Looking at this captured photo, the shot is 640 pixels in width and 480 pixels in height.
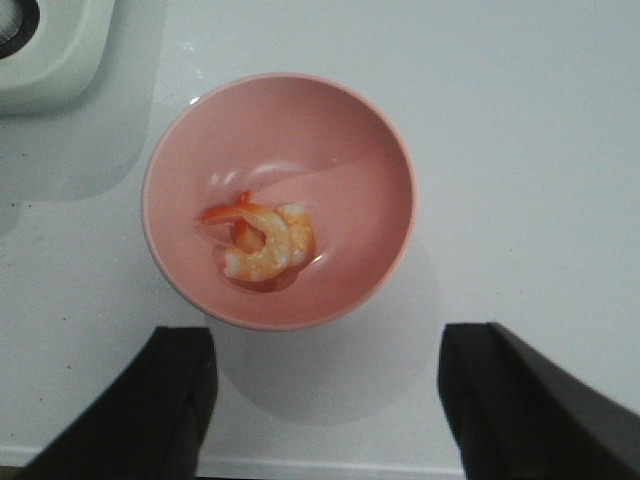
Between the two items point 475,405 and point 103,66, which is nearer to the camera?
point 475,405

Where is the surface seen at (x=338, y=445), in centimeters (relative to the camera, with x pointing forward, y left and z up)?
(26.5, -1.1, -11.6)

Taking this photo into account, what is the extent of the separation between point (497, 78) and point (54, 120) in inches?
11.57

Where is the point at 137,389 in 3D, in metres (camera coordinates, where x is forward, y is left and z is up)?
(0.089, 0.032, -0.029)

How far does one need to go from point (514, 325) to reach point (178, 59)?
0.900ft

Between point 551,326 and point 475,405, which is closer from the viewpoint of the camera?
point 475,405

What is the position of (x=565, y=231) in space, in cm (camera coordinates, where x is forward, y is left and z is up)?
(30.1, -15.1, -0.2)

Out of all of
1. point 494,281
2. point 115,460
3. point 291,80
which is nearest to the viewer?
point 115,460

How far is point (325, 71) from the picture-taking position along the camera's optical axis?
1.100 feet

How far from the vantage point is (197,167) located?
10.82 inches

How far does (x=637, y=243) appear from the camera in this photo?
0.299m

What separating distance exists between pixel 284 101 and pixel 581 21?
228 millimetres

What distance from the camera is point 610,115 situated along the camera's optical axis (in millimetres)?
325

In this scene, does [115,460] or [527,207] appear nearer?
[115,460]

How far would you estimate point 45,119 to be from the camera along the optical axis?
323mm

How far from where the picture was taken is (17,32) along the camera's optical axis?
27.0 centimetres

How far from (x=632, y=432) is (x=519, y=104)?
0.957 feet

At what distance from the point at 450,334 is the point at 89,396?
0.775ft

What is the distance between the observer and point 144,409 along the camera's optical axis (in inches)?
3.31

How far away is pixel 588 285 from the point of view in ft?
0.955

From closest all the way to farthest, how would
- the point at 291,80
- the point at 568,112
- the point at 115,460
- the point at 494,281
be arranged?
the point at 115,460, the point at 291,80, the point at 494,281, the point at 568,112

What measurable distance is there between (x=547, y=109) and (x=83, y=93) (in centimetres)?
30.6

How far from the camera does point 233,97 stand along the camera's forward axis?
0.265 m
